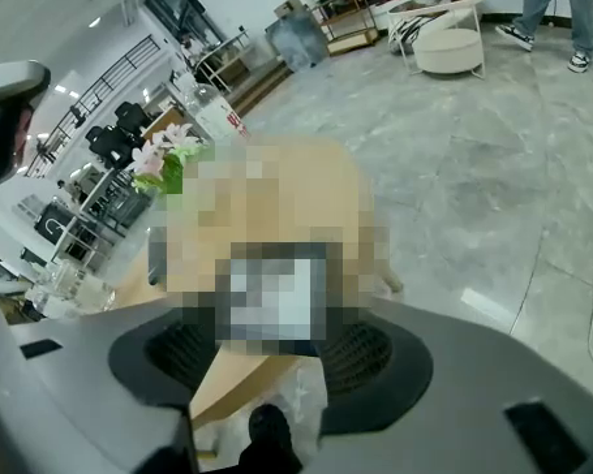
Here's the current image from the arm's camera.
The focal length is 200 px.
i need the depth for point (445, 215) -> Looks like 58cm.
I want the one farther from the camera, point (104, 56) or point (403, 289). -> It's point (104, 56).
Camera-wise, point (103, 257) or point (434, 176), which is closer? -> Point (434, 176) is the nearer one.
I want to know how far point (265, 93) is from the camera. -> Depth: 235cm.
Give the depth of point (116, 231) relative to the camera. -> 225cm or so.
